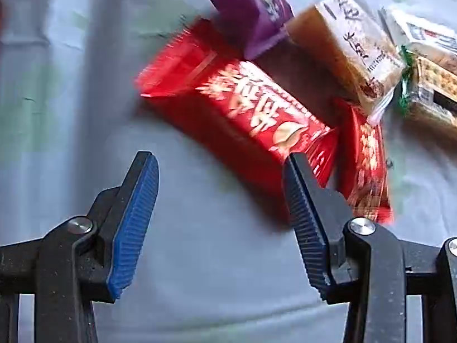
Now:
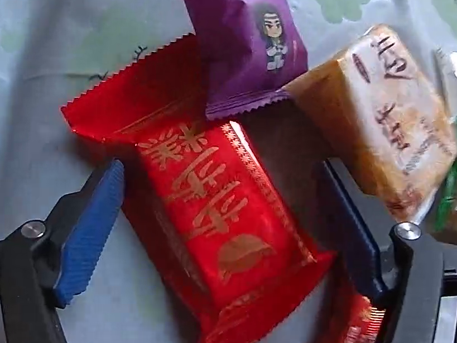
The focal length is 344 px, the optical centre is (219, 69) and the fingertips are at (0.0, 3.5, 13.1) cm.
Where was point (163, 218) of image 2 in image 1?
[228, 127]
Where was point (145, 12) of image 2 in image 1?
out of view
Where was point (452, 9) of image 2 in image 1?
out of view
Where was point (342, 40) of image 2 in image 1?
[313, 5]
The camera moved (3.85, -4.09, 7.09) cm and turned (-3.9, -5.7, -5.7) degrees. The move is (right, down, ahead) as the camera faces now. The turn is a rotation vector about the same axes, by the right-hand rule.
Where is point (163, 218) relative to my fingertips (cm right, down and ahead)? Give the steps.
Same point in image 1: (228, 127)
Lens distortion: too large to triangulate
Depth ≈ 10.7 cm
Right of the camera ≈ -1.9 cm
Down from the camera ≈ 5.0 cm
From the fingertips = (right, down, depth) − fingertips = (-1.9, 5.0, 10.7) − (0.0, 3.5, 13.1) = (-1.9, 1.5, -2.4) cm
Between the fingers? maybe
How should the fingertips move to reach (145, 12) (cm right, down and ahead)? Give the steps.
Same point in image 1: out of view, so can't triangulate
Depth ≈ 15.8 cm
Right of the camera = (x − centre x) × depth ÷ focal length = (145 − 219) × 15.8 ÷ 344 = -3.4 cm
Down from the camera = (y − centre y) × depth ÷ focal length = (12 − 69) × 15.8 ÷ 344 = -2.6 cm
From the fingertips = (right, down, depth) − fingertips = (-3.4, -2.6, 15.8) − (0.0, 3.5, 13.1) = (-3.4, -6.1, 2.7) cm
Between the fingers? no
